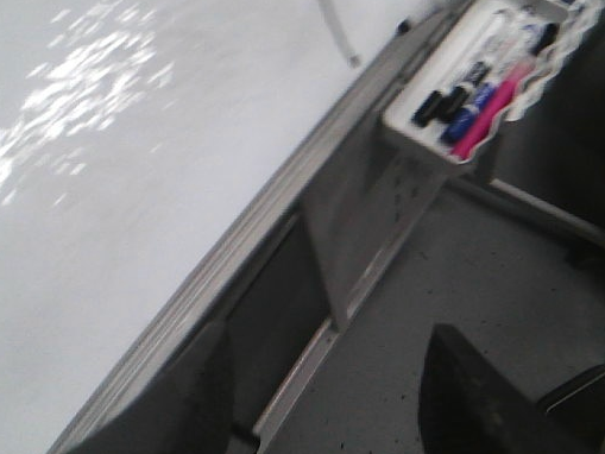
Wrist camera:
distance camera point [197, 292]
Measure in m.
Approximately 0.289 m.
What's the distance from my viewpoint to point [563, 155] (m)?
1.204 m, roughly.
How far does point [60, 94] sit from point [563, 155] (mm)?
1158 mm or so.
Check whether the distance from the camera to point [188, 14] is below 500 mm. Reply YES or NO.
YES
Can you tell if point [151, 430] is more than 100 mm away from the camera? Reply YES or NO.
NO
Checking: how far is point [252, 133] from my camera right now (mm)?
Close to 300 mm.
